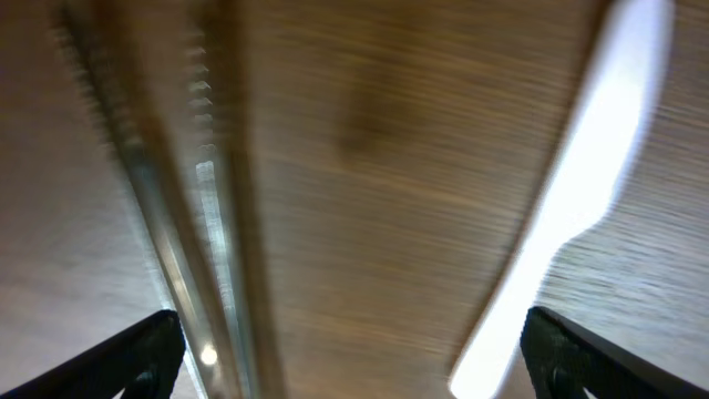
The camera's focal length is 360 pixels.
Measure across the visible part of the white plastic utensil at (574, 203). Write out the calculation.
Real size ≈ 2.5 cm
Edge pixels: (542, 190), (603, 216)
Size in the image = √((603 − 542)² + (216 − 190)²) = 66 px
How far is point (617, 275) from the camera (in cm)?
14.0
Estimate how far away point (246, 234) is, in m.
0.148
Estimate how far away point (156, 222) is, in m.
0.150
